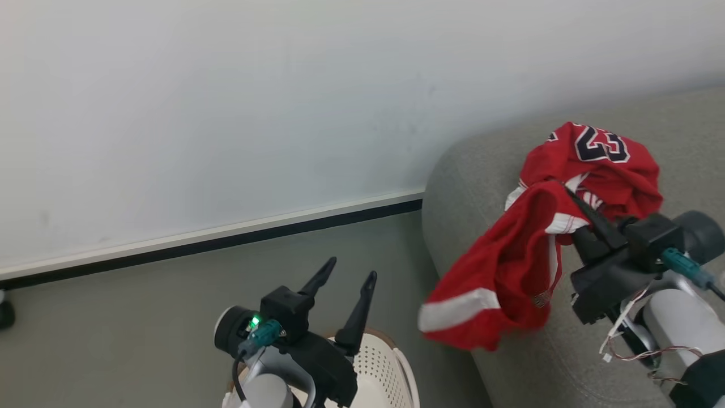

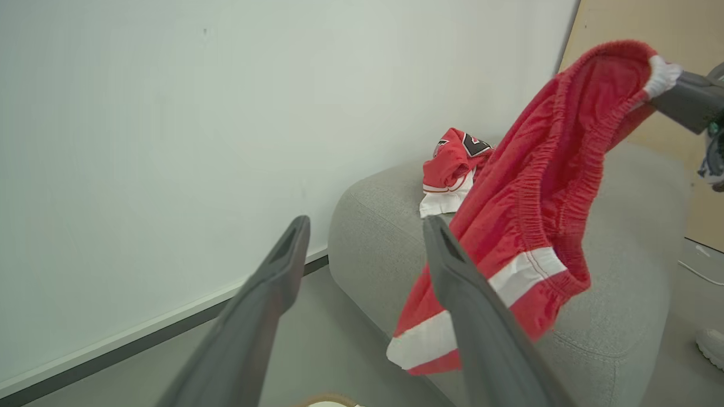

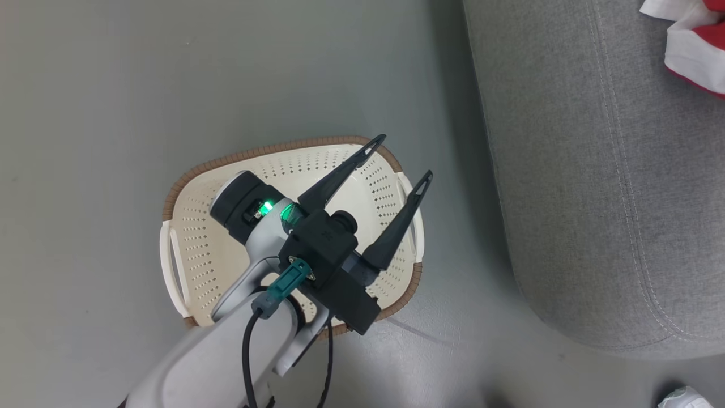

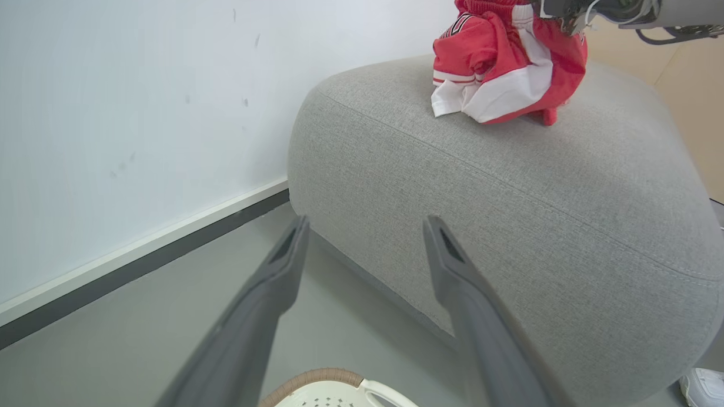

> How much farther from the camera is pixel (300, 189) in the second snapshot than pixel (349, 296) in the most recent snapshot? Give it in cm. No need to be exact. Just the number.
17
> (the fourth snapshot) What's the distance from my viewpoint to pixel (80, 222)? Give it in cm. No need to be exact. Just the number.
37
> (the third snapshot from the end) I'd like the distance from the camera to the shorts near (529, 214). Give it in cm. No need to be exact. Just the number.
21
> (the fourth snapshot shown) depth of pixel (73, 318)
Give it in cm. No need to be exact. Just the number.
39
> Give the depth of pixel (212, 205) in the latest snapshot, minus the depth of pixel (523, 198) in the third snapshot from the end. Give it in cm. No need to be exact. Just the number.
31
